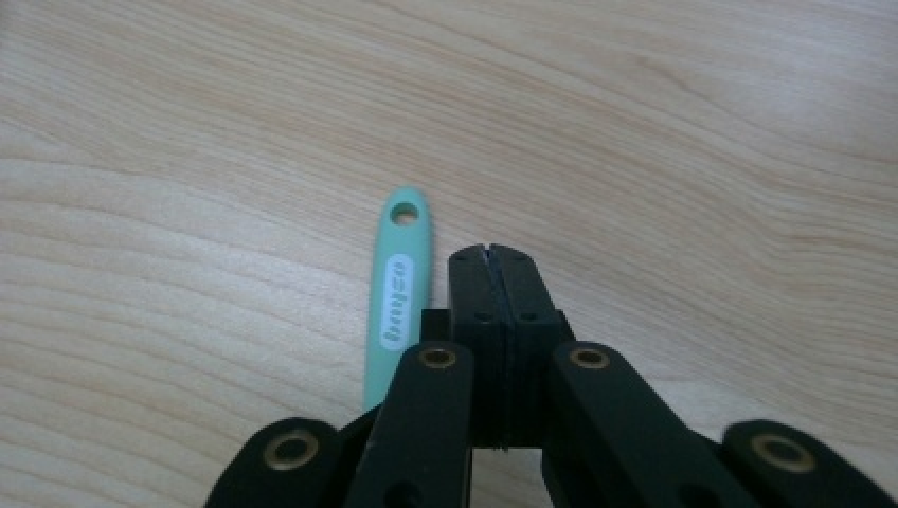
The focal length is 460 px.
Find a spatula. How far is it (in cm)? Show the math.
Location: (397, 293)
Opposite edges: (369, 296), (428, 302)
Span in pixels = √((428 − 369)² + (302 − 296)²) = 59 px
Real span ≈ 1.5 cm
Distance = focal length × real span ÷ span in pixels = 460 × 1.5 ÷ 59 = 11.7 cm
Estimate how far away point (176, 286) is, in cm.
12.4
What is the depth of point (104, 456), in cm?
11.0
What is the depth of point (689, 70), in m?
0.147
